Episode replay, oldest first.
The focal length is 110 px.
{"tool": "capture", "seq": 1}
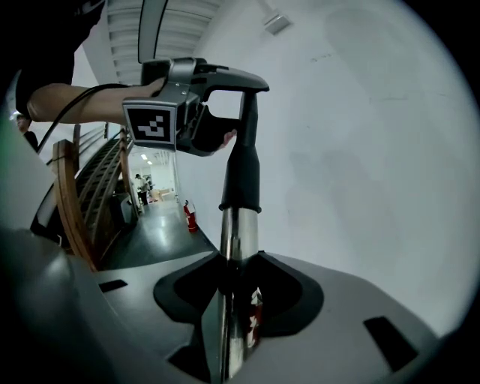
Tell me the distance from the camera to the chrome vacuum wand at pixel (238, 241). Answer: 9.0 cm
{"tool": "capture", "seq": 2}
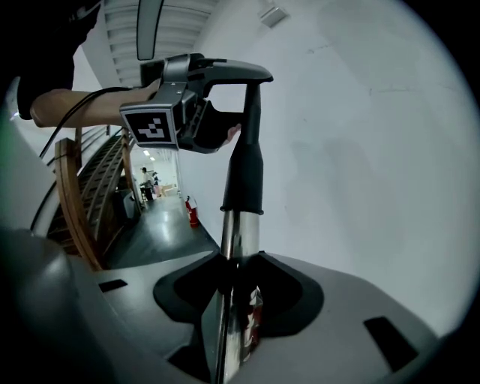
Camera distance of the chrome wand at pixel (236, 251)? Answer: 8.9 cm
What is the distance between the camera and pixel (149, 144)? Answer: 11.4 cm
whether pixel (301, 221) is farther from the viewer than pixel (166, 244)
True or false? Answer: false
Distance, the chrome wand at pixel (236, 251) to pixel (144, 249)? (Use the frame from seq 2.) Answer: 189.2 cm
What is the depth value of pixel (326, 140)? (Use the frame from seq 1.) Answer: 20.7 cm
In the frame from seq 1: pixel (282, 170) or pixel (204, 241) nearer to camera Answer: pixel (282, 170)
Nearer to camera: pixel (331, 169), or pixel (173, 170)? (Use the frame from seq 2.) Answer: pixel (331, 169)
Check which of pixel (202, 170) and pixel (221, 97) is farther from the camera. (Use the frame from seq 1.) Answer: pixel (202, 170)
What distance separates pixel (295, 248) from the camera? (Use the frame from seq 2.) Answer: 30.1 cm
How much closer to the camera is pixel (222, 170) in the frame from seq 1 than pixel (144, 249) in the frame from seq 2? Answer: 54.7 cm
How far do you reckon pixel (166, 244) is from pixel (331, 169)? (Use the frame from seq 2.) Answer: 181.9 cm
